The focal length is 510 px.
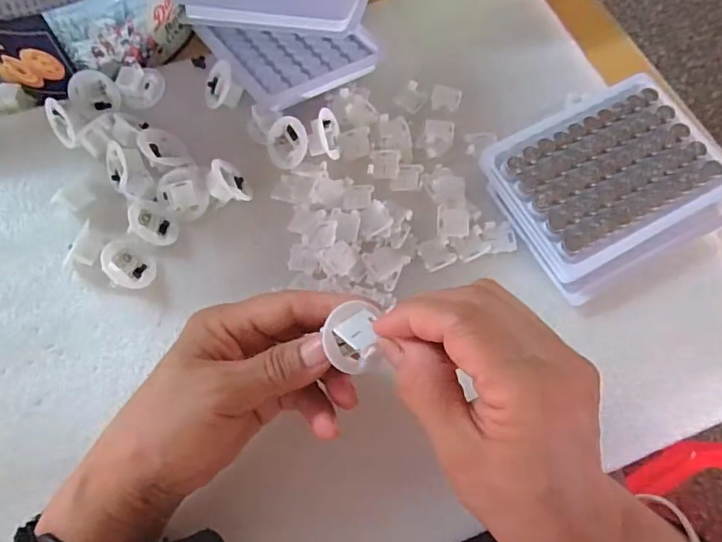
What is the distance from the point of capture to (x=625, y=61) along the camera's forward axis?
410mm

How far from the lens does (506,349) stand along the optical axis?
0.18 metres

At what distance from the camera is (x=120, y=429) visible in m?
0.22

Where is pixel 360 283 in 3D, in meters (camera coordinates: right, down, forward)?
(-0.001, 0.009, 0.319)

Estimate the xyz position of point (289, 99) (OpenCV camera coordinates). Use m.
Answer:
(-0.048, -0.113, 0.349)

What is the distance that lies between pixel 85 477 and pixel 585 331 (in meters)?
0.28

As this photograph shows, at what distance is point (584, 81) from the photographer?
1.273 ft

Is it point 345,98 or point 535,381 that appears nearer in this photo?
point 535,381

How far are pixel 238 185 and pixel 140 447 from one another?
0.18 meters

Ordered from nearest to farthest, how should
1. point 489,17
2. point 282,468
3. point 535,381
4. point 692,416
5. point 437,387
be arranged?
point 535,381
point 437,387
point 282,468
point 692,416
point 489,17

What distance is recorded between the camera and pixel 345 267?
31.9cm

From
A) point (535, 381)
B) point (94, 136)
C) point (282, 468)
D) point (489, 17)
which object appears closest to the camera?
point (535, 381)

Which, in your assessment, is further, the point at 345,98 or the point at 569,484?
the point at 345,98

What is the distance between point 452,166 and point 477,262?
0.229 feet

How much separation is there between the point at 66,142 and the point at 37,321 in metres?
0.13

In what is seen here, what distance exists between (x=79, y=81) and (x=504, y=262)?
31.4 centimetres

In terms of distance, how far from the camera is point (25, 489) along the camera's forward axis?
26.8 centimetres

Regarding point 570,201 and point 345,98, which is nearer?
point 570,201

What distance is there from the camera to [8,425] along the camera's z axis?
0.28m

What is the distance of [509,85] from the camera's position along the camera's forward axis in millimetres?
389

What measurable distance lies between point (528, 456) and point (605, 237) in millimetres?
183

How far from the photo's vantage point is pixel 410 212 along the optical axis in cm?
33.7

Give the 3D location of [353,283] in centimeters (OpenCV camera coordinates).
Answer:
(-0.5, 0.8, 31.9)
